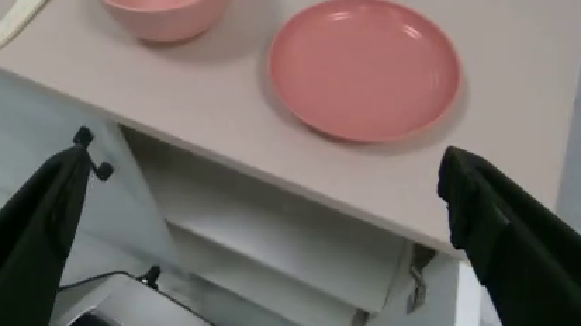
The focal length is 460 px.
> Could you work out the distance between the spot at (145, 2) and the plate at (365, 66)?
23.4 cm
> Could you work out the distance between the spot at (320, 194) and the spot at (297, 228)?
36.7 cm
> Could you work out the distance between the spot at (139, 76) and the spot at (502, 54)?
33.7 cm
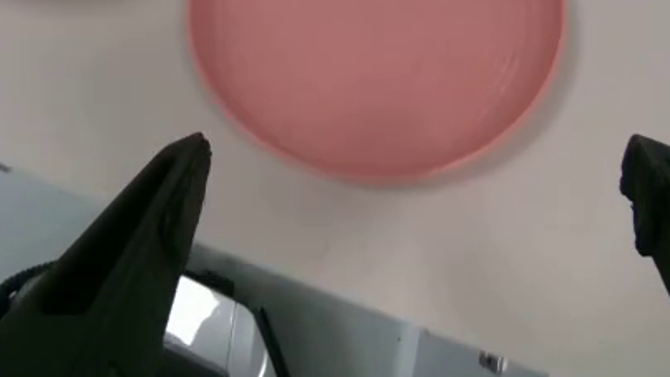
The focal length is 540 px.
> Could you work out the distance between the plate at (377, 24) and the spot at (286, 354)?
80.7 cm
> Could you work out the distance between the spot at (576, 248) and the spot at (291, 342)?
80.2 cm
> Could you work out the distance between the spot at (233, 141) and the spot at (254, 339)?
61.2 cm
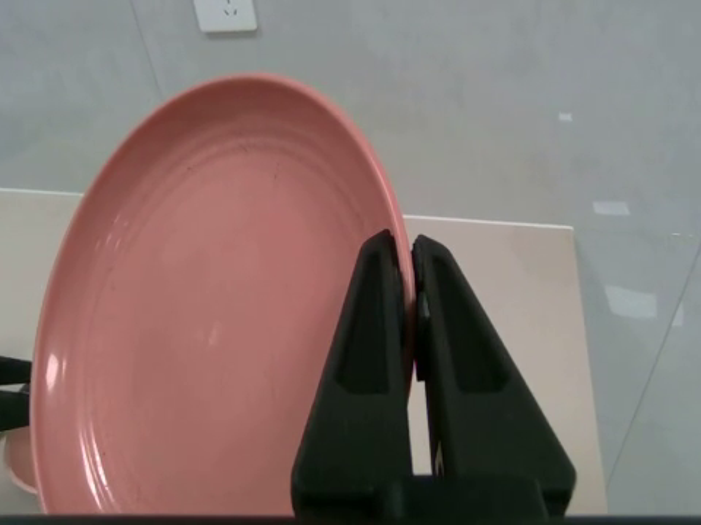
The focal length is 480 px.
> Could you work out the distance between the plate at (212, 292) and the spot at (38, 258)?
68.6 cm
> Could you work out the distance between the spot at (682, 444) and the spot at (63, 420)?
95.3 cm
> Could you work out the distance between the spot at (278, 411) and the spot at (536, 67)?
55.1 cm
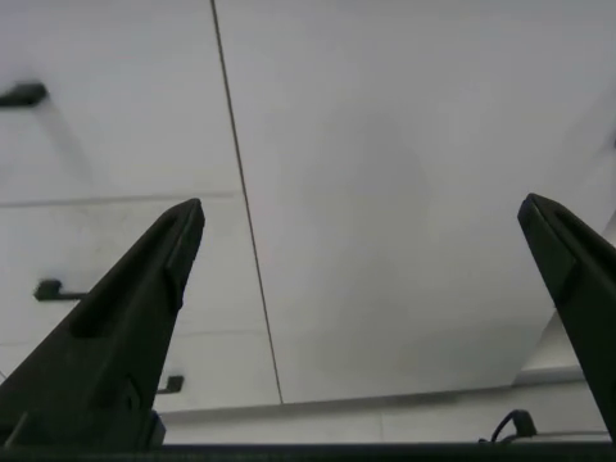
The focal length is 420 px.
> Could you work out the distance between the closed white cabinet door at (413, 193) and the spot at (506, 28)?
15.8 cm
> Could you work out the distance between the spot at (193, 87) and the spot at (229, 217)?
13.1 cm
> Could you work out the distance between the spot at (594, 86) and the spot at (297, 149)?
25.8 cm
